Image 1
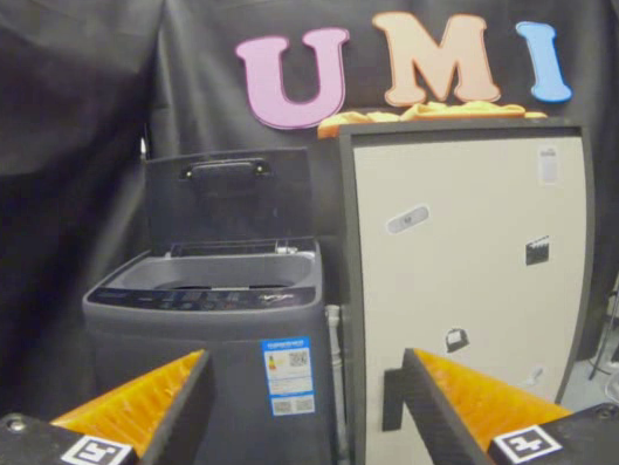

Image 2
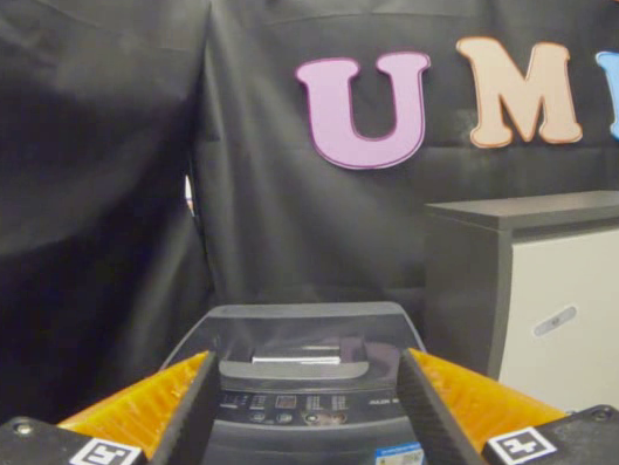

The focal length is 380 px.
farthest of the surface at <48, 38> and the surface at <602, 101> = the surface at <602, 101>
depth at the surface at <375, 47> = 25.8 inches
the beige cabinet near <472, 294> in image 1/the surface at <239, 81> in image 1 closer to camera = the beige cabinet near <472, 294> in image 1
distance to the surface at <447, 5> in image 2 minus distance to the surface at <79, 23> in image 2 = 11.0 inches
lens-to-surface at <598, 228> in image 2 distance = 12.1 inches
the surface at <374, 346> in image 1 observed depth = 17.9 inches
